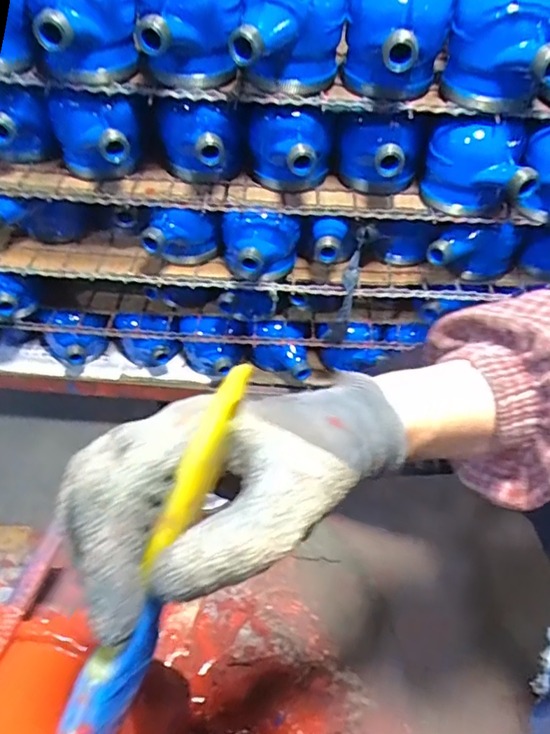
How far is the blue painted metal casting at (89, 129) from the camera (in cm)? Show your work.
Edges: (51, 125), (143, 125)
Actual size ~ 8.5 cm
Apparent size = 143 - 51 = 92 px
Focal length ~ 550 px
Depth = focal length * actual size / apparent size = 550 * 8.5 / 92 = 50.8 cm
